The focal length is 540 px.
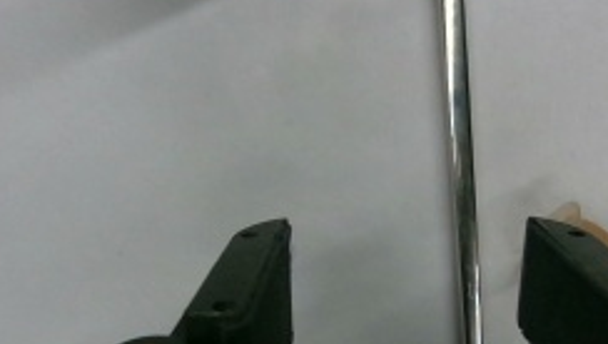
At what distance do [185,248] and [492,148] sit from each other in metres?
0.086

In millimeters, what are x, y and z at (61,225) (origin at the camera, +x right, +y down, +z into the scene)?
(-63, 14, 147)

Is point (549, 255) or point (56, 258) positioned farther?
point (56, 258)

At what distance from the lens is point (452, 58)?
0.472 ft

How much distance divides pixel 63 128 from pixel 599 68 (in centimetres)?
14.3

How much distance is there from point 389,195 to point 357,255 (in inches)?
0.71

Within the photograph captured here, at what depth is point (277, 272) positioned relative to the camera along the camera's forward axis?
0.090 m

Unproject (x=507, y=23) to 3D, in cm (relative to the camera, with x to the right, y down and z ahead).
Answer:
(5.5, -4.0, 14.4)

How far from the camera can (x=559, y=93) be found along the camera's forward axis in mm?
142

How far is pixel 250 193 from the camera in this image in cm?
14.5

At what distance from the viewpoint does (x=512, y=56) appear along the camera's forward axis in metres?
0.143

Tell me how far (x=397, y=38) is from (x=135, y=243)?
87 millimetres

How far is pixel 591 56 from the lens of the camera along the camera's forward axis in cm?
14.2

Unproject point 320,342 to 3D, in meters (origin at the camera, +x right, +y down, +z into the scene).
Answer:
(0.004, 0.046, 0.141)

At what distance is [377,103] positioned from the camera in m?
0.144

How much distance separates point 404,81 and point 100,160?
0.082 metres

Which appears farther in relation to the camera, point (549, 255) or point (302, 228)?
point (302, 228)

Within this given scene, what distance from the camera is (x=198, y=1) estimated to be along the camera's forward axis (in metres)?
0.148

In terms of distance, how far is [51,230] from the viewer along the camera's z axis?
14.7 centimetres

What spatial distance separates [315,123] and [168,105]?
0.038 meters
